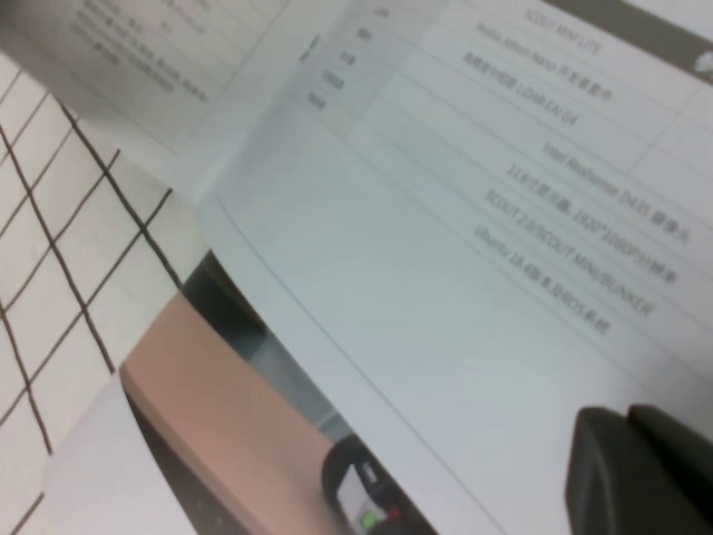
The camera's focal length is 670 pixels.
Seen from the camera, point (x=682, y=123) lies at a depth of 141 millimetres.
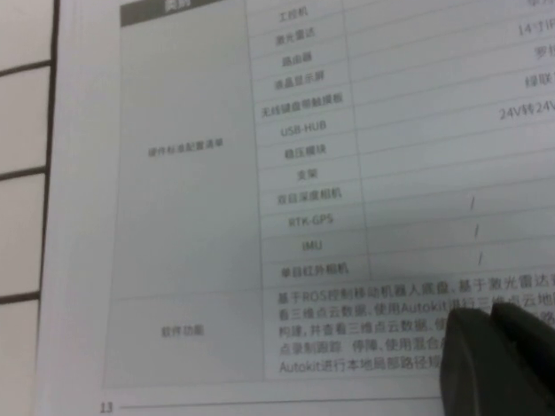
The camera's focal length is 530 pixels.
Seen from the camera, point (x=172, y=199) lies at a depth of 163 millimetres.
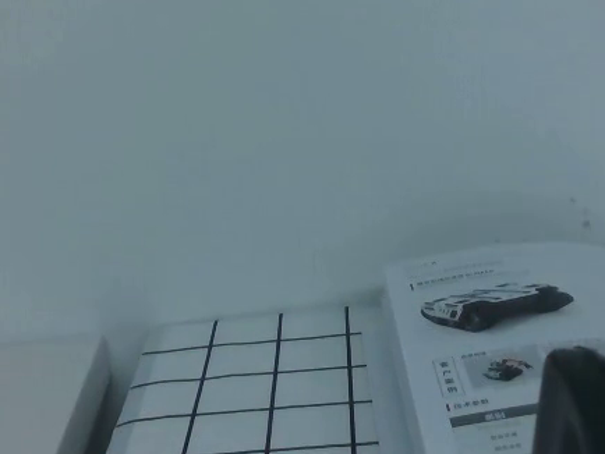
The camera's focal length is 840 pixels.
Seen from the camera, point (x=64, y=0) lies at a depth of 524 millimetres.
